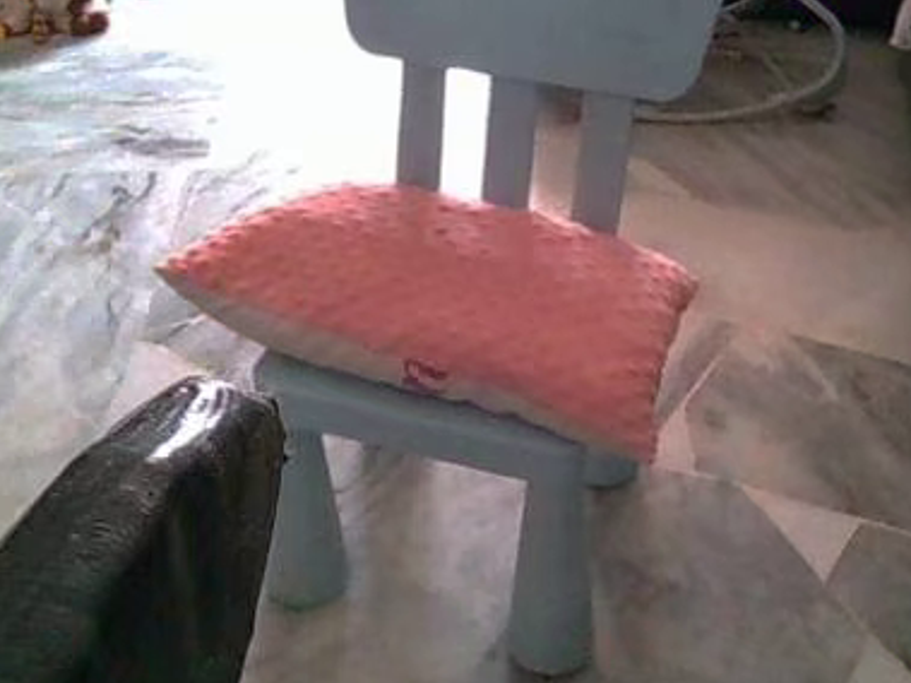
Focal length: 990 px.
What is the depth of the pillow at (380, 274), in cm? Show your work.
Actual size ~ 39.6 cm
Edges: (221, 228), (664, 357)
Size in the image = sqrt((664 - 221)**2 + (357 - 228)**2) = 461 px
Distance = focal length * actual size / size in the image = 990 * 39.6 / 461 = 85.0 cm
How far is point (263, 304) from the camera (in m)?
0.793
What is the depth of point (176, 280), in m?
0.810
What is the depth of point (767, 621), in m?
0.999
